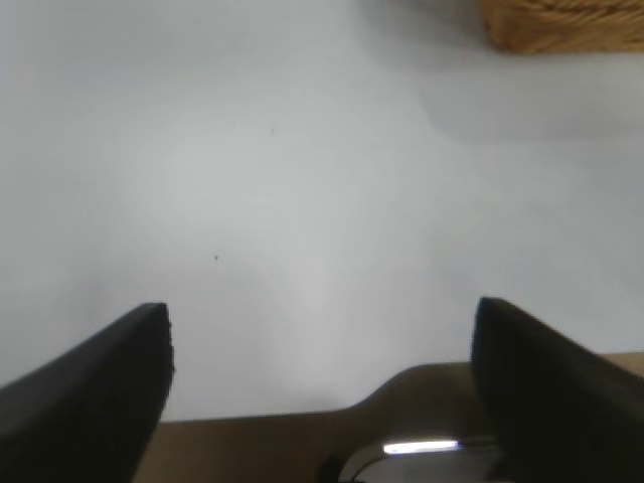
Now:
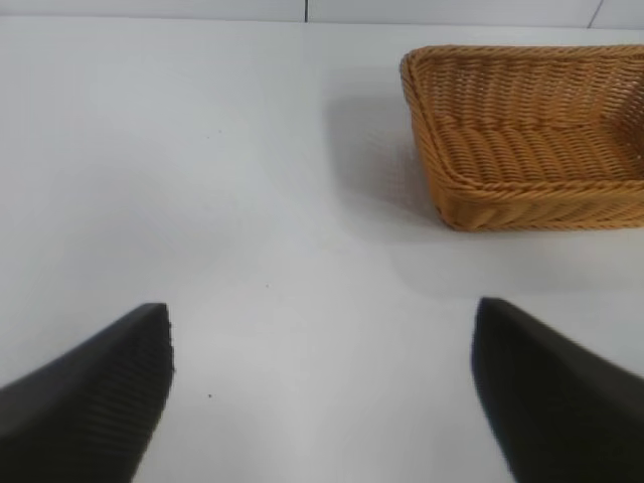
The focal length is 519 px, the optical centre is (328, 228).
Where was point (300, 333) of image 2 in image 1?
[285, 258]
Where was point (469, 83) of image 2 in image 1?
out of view
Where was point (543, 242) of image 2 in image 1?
[555, 153]
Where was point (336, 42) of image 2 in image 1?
out of view
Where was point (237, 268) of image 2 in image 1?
[215, 182]
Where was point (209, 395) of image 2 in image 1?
[187, 326]
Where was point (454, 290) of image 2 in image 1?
[453, 209]
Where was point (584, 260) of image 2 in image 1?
[596, 174]
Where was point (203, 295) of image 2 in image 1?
[177, 214]
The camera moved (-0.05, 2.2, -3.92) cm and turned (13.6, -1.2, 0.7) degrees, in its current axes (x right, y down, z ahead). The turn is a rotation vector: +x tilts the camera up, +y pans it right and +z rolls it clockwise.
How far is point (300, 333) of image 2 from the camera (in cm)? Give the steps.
In image 1: (285, 258)
Lens distortion: small
With the camera's turn undone = (285, 258) rotated by (-13.6, 1.2, -0.7) degrees = (296, 386)
Shift in y = 386 - 333 = 53 px
Pixels from centre = 386 - 228 = 158 px
Depth = (focal length * move down - pixels from centre * move ahead) / shift = (519 * 2.2 - 158 * (-3.92)) / 53 = (1141.8 - (-619.36)) / 53 = 1761.16 / 53 = 33.2 cm
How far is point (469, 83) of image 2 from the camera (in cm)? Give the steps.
In image 1: out of view, so can't triangulate
Estimated depth ~ 49.3 cm
